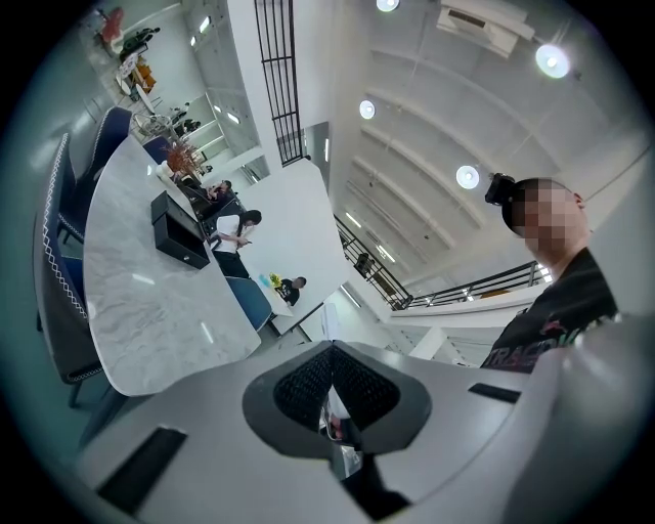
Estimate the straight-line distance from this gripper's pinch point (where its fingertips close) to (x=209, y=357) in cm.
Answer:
41.4

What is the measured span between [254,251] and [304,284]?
5.230 ft

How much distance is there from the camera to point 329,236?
12.329ft

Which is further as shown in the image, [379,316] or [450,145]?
[379,316]

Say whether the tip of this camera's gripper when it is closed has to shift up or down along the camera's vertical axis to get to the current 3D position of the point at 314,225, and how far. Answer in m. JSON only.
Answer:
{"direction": "up", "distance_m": 1.001}

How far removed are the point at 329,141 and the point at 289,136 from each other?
156.6 cm

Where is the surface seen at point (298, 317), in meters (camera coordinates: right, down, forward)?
(-0.680, 1.158, 3.184)

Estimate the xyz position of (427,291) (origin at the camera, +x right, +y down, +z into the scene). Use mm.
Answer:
(3712, 1046, 5324)

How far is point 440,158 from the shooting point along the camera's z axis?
3222mm

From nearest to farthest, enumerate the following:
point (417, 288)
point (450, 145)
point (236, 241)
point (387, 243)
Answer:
point (236, 241) → point (450, 145) → point (417, 288) → point (387, 243)

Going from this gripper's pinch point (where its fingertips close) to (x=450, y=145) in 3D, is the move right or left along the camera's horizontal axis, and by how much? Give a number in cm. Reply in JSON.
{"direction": "right", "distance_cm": 308.6}

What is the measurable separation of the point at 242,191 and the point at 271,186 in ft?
2.764

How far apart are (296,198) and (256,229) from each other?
1329 millimetres

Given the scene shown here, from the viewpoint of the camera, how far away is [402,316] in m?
4.011

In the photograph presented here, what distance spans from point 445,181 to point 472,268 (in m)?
2.607

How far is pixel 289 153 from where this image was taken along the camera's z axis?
4170mm

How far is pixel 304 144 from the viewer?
430.7cm

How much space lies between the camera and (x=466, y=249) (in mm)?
3813

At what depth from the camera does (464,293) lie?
263.3 cm

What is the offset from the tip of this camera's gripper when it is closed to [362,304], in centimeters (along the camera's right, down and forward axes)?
(115.2, 139.3, 523.3)

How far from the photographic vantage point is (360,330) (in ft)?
16.896

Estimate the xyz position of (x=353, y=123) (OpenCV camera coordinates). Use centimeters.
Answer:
(80.5, -483.9, 421.5)

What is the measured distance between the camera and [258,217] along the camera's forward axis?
1857mm

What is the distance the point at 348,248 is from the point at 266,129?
14.986 feet

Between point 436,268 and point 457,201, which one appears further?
point 436,268

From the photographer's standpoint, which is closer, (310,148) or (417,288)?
(310,148)

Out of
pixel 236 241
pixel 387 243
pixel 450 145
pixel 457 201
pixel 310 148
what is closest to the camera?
pixel 236 241
